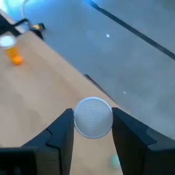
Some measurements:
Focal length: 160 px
Measured from the camera, is the white-capped bottle @ (91, 117) farther than pixel (149, 34)? (Y/N) N
Measured from the camera, is pixel (166, 59) farther than pixel (135, 121)? (Y/N) Y
Measured from the camera, is pixel (145, 82) farther than pixel (37, 142)? (Y/N) Y
How far off is pixel (150, 45) from whoever took this picture? Roughly is fine. roughly 6 ft
Estimate how far from the lens pixel (147, 55) is. Roughly is fine. roughly 5 ft
How much distance lies between the white-capped bottle @ (91, 117) and pixel (145, 82), point to point? Roughly is fine. roughly 5 ft
